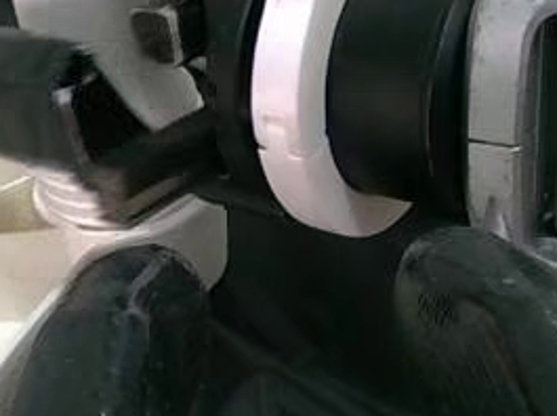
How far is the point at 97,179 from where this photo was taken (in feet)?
0.507

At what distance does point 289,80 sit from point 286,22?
10mm

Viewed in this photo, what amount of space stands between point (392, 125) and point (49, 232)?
9.6cm

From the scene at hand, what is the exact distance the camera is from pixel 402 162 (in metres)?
0.138

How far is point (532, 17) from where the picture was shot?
0.117m

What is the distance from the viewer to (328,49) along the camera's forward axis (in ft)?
0.454

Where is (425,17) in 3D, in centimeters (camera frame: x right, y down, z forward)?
(2.2, -2.9, 13.0)

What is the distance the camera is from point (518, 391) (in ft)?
0.227

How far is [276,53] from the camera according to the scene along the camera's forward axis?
0.138m

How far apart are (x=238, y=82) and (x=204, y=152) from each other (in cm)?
2.2

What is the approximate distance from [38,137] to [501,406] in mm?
106

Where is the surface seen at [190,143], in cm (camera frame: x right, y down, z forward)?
(-1.7, -1.2, 16.4)

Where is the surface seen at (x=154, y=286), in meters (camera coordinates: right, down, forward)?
(-0.012, 0.008, 0.082)

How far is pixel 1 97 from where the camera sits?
15.5cm

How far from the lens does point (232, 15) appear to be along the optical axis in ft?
0.486

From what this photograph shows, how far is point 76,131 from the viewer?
146 mm
